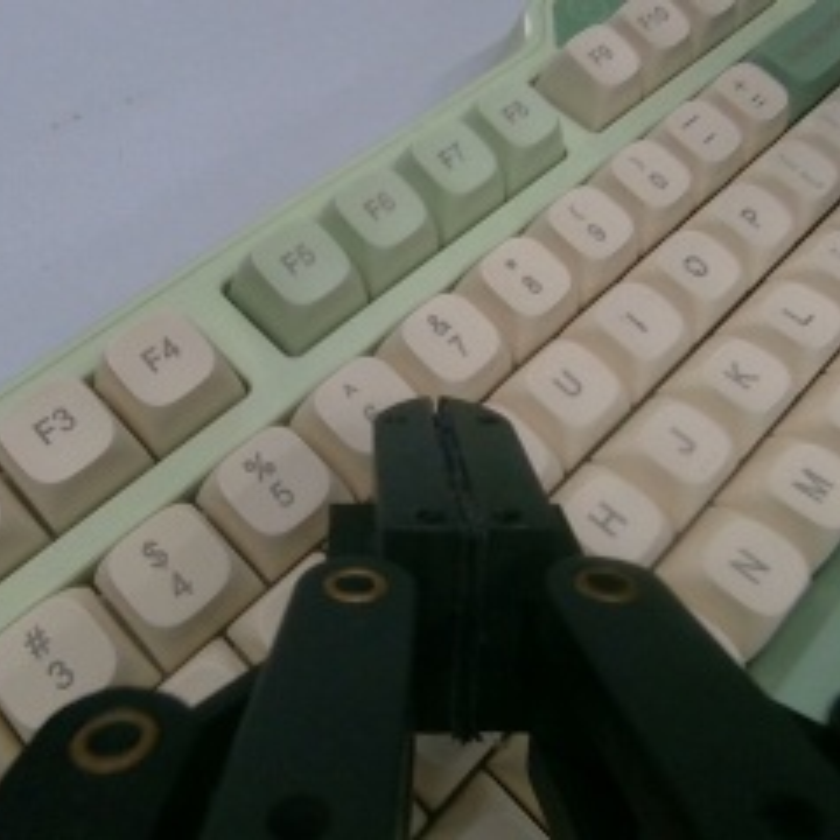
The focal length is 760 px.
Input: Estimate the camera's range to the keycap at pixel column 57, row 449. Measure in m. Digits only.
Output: 0.110
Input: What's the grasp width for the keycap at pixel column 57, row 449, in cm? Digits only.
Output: 1.6
